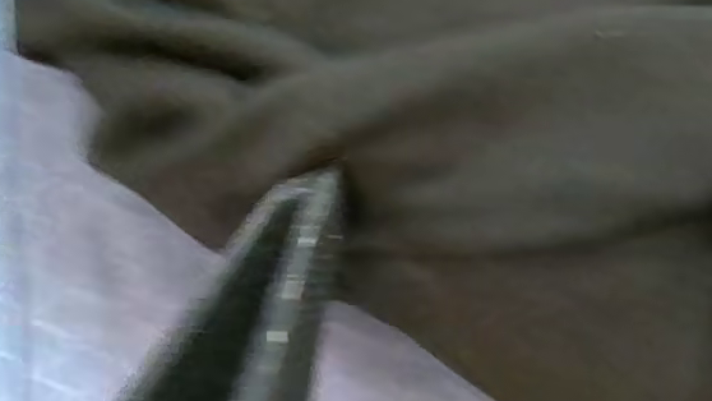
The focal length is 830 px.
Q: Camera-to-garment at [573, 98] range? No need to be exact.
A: Roughly 10 centimetres.
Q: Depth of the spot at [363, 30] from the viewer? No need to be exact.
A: Roughly 11 centimetres from the viewpoint.
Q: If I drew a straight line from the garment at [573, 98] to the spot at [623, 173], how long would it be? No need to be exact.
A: I'd say 1 centimetre.
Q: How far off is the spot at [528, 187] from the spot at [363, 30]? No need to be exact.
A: About 3 centimetres, straight-line.
